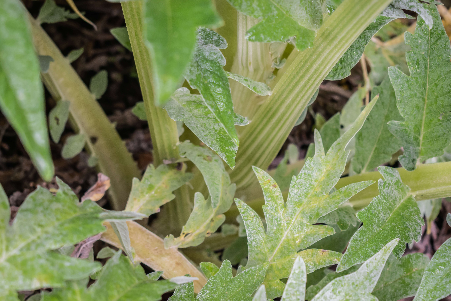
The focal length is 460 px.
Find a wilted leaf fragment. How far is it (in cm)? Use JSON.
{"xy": [213, 78], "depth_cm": 41.1}
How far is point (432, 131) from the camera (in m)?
0.535
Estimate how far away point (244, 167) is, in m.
0.603
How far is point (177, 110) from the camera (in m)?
0.474
